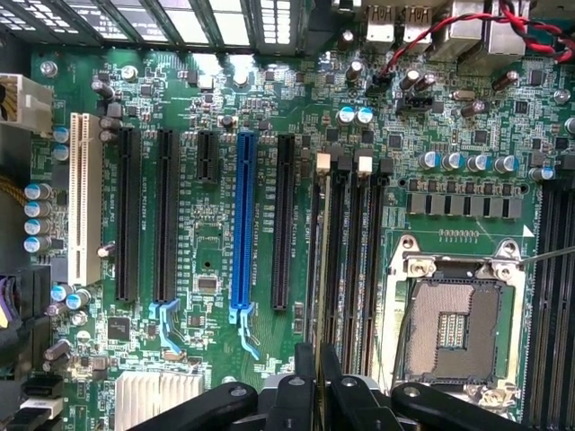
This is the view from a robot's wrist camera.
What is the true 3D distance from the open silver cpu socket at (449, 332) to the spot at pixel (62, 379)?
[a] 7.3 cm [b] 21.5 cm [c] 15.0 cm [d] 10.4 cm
b
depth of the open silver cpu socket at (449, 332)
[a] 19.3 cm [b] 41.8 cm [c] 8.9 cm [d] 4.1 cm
a
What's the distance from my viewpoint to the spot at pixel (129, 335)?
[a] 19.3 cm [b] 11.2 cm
a
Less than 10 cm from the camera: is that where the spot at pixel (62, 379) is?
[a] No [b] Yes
a
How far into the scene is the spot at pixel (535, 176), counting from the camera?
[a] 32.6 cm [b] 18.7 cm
b
